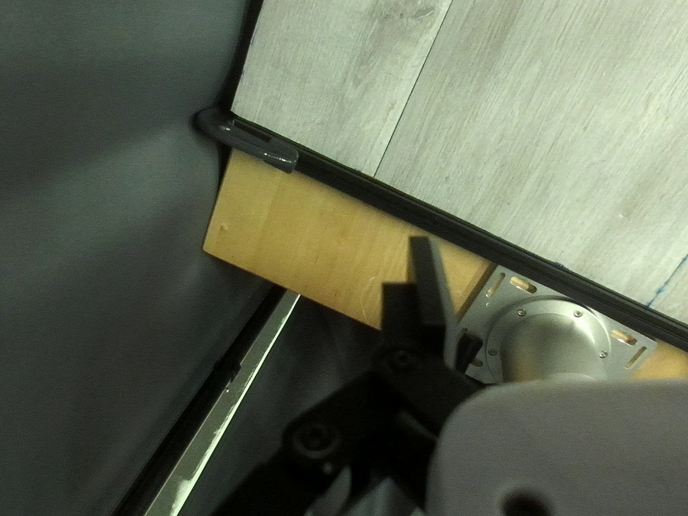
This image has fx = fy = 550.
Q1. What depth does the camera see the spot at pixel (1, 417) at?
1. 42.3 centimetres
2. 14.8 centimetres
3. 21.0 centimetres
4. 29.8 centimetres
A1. 4. 29.8 centimetres

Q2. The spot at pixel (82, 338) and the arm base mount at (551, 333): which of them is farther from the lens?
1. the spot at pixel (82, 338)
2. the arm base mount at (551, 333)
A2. 2. the arm base mount at (551, 333)

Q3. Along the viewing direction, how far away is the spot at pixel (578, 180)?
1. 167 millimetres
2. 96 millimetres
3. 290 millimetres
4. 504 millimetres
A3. 4. 504 millimetres

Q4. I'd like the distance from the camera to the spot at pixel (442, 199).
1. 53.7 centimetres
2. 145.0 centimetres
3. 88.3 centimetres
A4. 1. 53.7 centimetres

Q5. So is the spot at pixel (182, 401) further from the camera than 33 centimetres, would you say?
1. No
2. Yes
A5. 2. Yes

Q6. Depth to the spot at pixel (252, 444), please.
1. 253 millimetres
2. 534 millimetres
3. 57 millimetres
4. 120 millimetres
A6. 2. 534 millimetres

